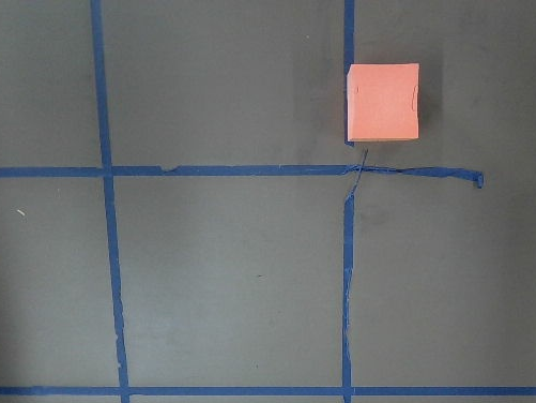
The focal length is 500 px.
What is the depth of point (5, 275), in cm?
52.3
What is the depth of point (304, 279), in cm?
52.1
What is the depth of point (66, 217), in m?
0.51
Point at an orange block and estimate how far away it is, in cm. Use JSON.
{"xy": [381, 90], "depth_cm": 43.0}
